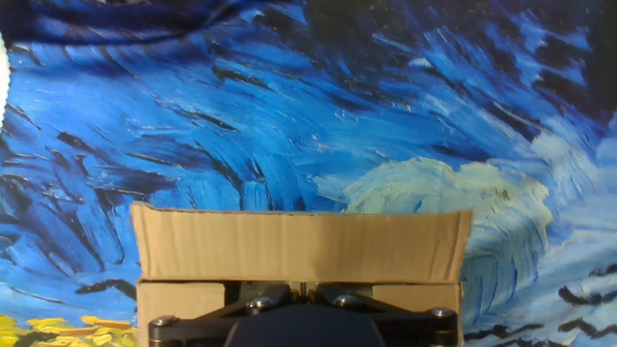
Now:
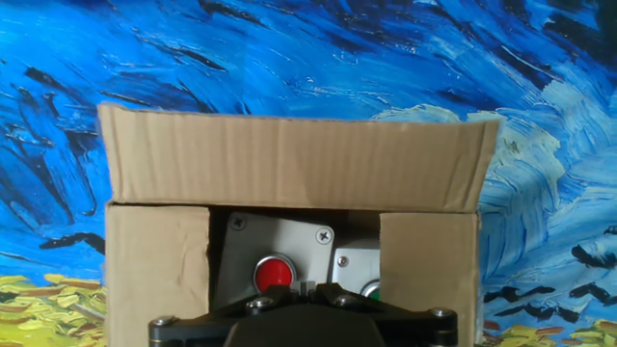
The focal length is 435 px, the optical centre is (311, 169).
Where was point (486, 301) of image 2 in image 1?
[479, 337]
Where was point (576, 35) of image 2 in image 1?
[563, 89]
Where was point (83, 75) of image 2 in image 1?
[110, 138]
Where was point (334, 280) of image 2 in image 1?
hidden
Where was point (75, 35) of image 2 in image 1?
[102, 102]
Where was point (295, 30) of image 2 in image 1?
[300, 92]
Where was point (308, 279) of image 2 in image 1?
hidden
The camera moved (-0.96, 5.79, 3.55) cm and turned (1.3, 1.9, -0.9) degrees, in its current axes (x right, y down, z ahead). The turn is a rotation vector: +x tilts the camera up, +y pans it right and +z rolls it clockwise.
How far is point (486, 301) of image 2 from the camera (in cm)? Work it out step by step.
In image 1: (479, 337)
Lens distortion: small
Without the rotation = (479, 337) rotated by (-1.3, -1.9, 0.9) degrees = (461, 349)
Shift in y = 349 − 301 = 48 px
Pixels from centre = 349 − 169 = 180 px
Depth = (focal length × move down − pixels from centre × move ahead) / shift = (435 × 5.79 − 180 × 3.55) / 48 = (2518.65 − 639) / 48 = 1879.65 / 48 = 39.2 cm
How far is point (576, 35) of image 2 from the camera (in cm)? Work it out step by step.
In image 1: (563, 89)
Lens distortion: small
Without the rotation = (563, 89) rotated by (-1.3, -1.9, 0.9) degrees = (544, 104)
Shift in y = 104 − 35 = 69 px
Pixels from centre = 104 − 169 = -65 px
Depth = (focal length × move down − pixels from centre × move ahead) / shift = (435 × 5.79 − (-65) × 3.55) / 69 = (2518.65 − (-230.75)) / 69 = 2749.4 / 69 = 39.8 cm
